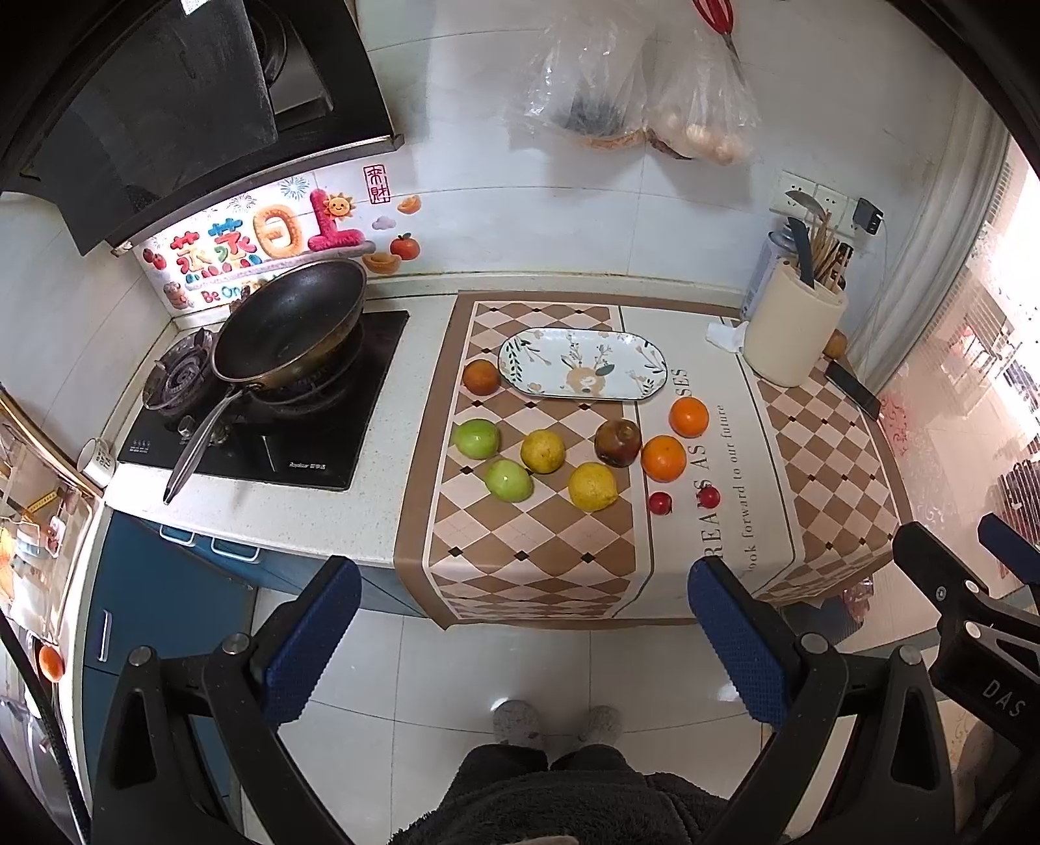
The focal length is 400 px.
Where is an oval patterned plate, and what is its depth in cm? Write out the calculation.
Position in the image: (543, 362)
Edge pixels: (498, 359), (665, 368)
Apparent size = sqrt((665 - 498)^2 + (368 - 359)^2) = 167 px
Physical size ≈ 27.8 cm
Distance from the camera = focal length * physical size / apparent size = 400 * 27.8 / 167 = 66.6 cm
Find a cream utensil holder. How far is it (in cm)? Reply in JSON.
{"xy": [796, 318], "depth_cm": 52.3}
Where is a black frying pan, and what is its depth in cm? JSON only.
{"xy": [290, 327], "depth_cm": 65.3}
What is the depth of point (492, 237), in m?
0.693
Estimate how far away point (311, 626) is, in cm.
7.9
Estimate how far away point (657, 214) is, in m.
0.620
